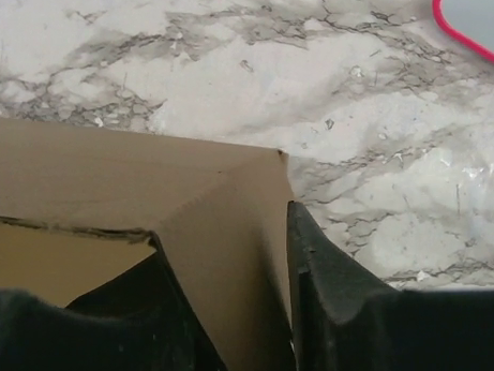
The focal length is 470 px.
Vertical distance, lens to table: 360 mm
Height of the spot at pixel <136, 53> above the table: 0 mm
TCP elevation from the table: 212 mm
